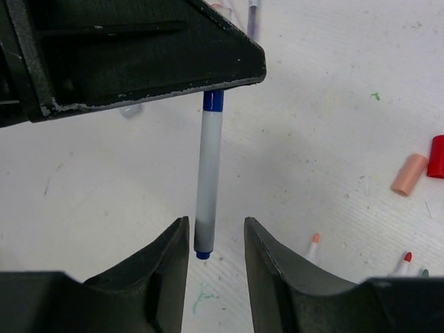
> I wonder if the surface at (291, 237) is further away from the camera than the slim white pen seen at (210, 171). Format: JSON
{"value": true}
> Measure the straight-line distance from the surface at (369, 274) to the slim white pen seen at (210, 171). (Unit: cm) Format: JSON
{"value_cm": 16.4}
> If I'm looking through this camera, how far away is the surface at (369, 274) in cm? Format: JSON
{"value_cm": 21.9}
